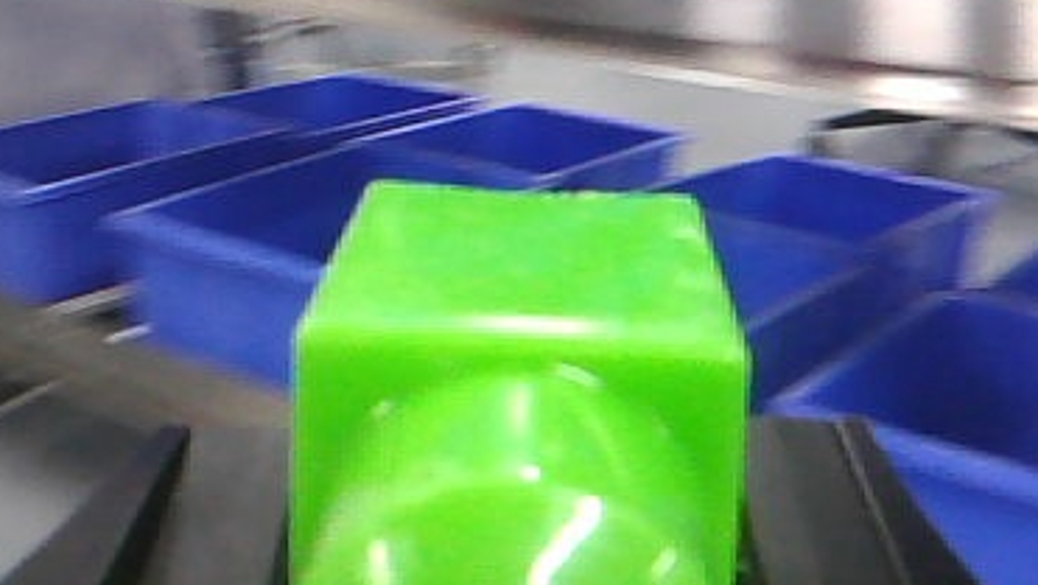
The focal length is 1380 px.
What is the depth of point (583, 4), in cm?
118.7
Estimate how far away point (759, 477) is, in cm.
10.5
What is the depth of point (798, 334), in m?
1.523
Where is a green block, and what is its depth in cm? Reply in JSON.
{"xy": [519, 463], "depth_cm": 8.7}
